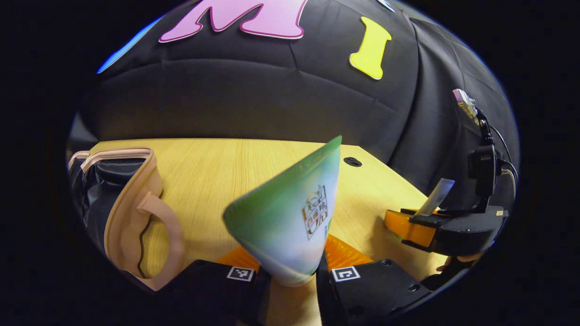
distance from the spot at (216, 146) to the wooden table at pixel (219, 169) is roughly 11.3 centimeters
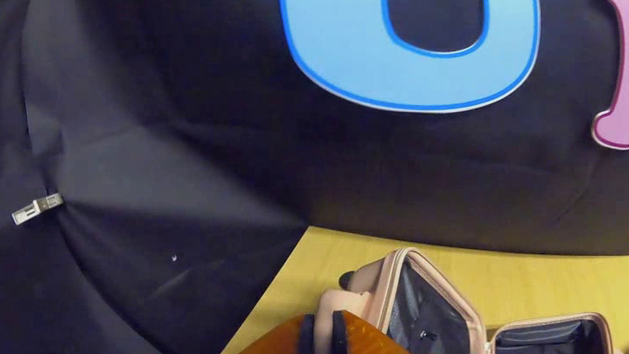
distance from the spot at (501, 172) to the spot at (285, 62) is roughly 32.0 centimeters
